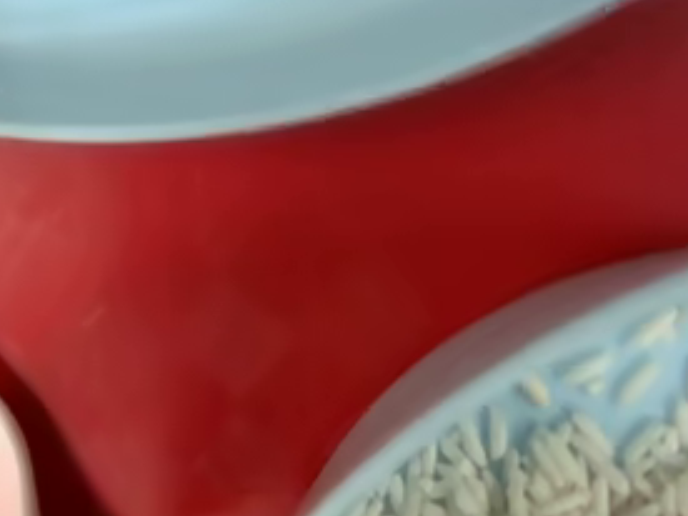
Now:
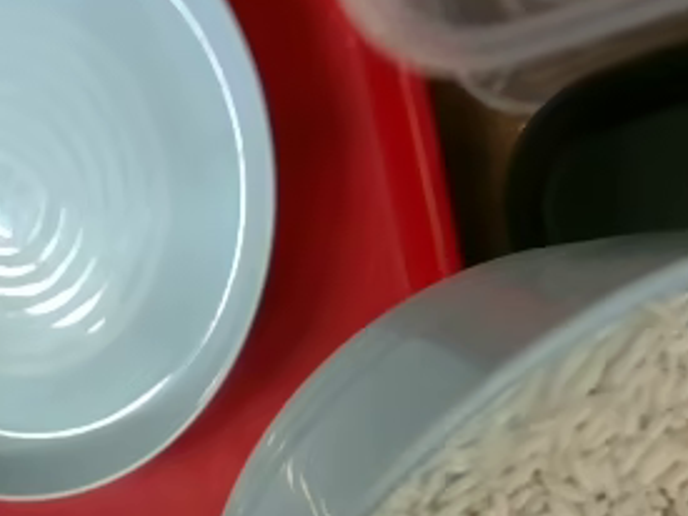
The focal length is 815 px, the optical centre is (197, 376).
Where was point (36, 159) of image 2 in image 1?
out of view
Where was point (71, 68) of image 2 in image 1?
out of view
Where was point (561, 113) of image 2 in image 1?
out of view
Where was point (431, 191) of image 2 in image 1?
out of view
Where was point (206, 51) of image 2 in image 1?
out of view
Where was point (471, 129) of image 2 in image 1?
out of view
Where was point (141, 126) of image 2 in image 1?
out of view
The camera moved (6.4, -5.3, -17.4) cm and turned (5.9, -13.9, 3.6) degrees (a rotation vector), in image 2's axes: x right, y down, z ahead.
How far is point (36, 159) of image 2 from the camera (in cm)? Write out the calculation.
Same point in image 1: out of view, so can't triangulate
Depth ≈ 24.4 cm
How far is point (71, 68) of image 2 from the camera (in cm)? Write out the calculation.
Same point in image 1: out of view, so can't triangulate
Depth ≈ 23.1 cm
